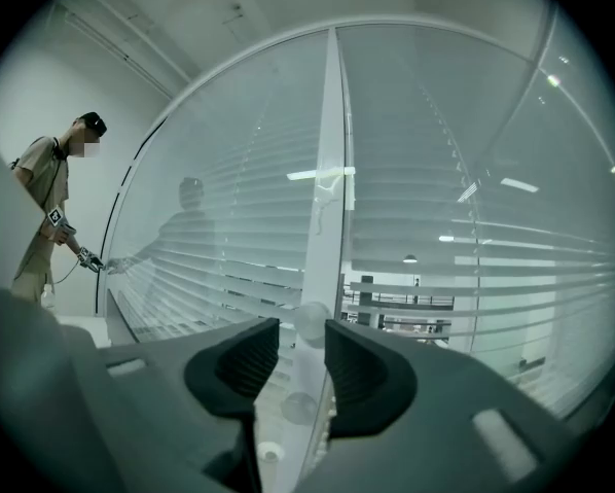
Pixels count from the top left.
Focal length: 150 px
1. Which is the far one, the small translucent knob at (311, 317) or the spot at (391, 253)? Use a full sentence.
Of the small translucent knob at (311, 317) and the spot at (391, 253), the more distant from the viewpoint is the spot at (391, 253).
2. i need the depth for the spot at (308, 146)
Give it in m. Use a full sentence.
Looking through the camera, the spot at (308, 146) is about 0.212 meters away.
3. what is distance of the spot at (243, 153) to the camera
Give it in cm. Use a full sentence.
From where the picture was taken, the spot at (243, 153) is about 25.3 centimeters away.
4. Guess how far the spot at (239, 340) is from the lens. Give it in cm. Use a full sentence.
The spot at (239, 340) appears at a camera distance of 6.2 centimeters.
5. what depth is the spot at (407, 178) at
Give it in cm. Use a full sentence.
Along the camera's viewing axis, the spot at (407, 178) is 15.7 centimeters out.
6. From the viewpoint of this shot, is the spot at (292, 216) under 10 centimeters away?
no
